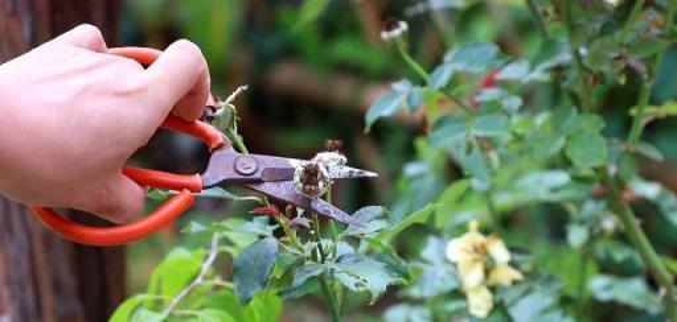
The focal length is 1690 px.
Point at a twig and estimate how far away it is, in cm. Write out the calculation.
Location: (199, 276)
Opposite edges: (167, 316), (218, 235)
Size in the image = √((218 − 167)² + (316 − 235)²) = 96 px
Real size ≈ 5.7 cm
Distance from the camera = focal length × real size / size in the image = 1690 × 5.7 / 96 = 100.3 cm
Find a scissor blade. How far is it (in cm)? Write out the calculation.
Location: (303, 201)
Opposite edges: (247, 184), (362, 223)
Size in the image = √((362 − 247)² + (223 − 184)²) = 121 px
Real size ≈ 5.8 cm
Distance from the camera = focal length × real size / size in the image = 1690 × 5.8 / 121 = 81.0 cm
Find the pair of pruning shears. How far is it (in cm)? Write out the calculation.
Location: (214, 174)
Opposite edges: (32, 206), (376, 174)
Size in the image = √((376 − 32)² + (206 − 174)²) = 345 px
Real size ≈ 16.4 cm
Distance from the camera = focal length × real size / size in the image = 1690 × 16.4 / 345 = 80.3 cm
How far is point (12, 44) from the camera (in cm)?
111.2
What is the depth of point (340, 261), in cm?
84.6
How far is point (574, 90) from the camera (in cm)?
107.5
